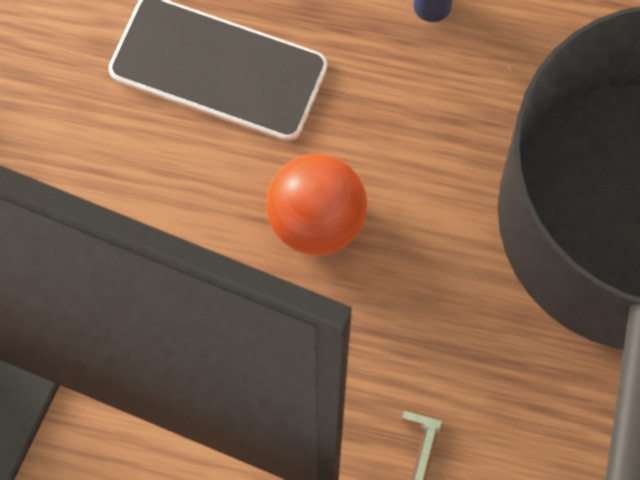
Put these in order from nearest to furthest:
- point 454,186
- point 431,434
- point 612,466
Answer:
point 612,466 → point 431,434 → point 454,186

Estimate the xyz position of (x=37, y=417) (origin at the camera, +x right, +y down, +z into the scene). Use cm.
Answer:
(-18.2, 11.4, 94.4)

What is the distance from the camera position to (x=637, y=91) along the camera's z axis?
3.350ft

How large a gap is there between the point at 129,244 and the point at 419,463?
19.82 inches

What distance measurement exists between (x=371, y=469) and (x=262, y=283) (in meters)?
0.502

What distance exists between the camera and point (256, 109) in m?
1.012

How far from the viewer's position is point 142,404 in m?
0.777

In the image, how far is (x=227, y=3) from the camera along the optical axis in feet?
3.434

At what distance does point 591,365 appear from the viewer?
96.5cm

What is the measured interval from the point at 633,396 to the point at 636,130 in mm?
248

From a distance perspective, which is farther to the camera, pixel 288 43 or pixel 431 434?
pixel 288 43

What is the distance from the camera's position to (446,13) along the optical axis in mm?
1037

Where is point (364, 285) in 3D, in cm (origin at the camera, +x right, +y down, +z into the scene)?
(3.0, 3.1, 98.2)

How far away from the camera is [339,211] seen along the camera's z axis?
0.935 metres

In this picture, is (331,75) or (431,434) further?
(331,75)

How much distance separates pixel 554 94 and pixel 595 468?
0.250 m

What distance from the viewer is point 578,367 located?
96.4 cm
